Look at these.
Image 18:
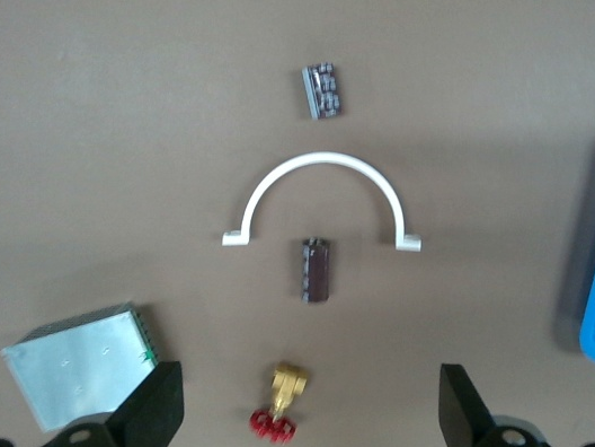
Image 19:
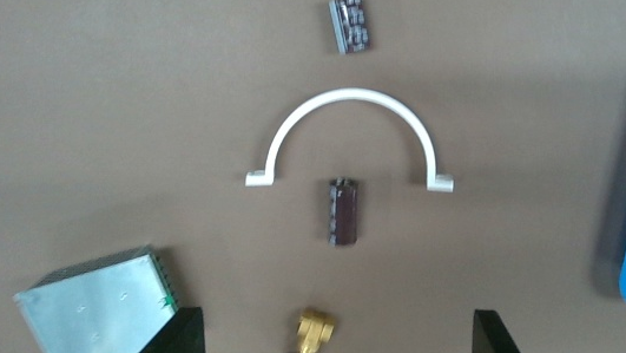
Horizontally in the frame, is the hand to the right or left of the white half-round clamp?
left
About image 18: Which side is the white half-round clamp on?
right
